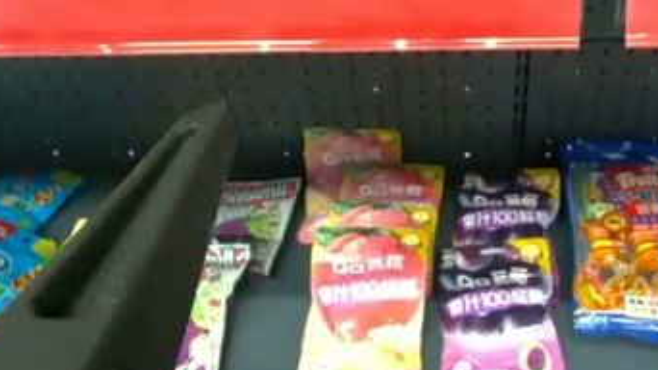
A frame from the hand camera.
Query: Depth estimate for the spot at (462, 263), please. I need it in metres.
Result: Approximately 0.615 m
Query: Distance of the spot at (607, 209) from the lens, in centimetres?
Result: Approximately 59.3 cm
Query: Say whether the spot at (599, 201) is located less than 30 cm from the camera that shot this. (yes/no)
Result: No
